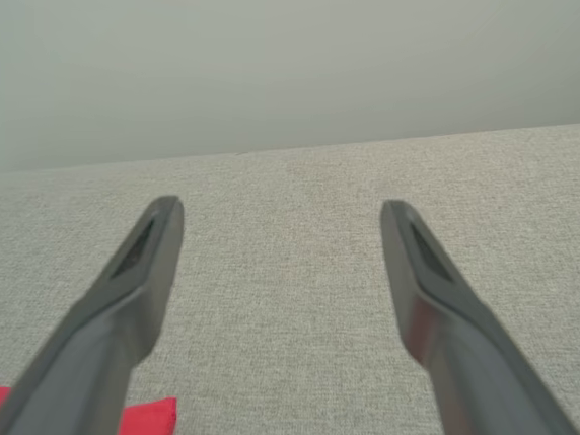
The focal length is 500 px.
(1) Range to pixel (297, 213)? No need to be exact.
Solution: 37 centimeters
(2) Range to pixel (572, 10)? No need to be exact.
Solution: 54 centimeters
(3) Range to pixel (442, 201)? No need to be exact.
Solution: 36 centimeters
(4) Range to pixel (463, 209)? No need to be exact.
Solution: 35 centimeters
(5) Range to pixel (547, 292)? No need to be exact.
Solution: 28 centimeters
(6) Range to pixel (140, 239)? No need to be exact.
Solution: 9 centimeters
